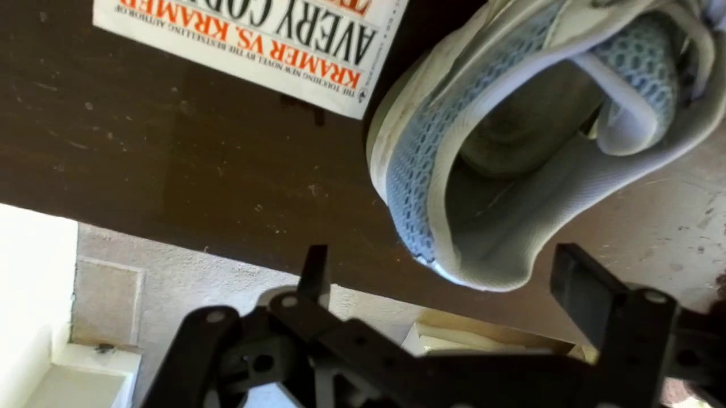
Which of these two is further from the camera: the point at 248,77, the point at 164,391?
The point at 248,77.
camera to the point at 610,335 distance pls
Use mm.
About 92 millimeters.
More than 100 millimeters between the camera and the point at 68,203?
Yes.
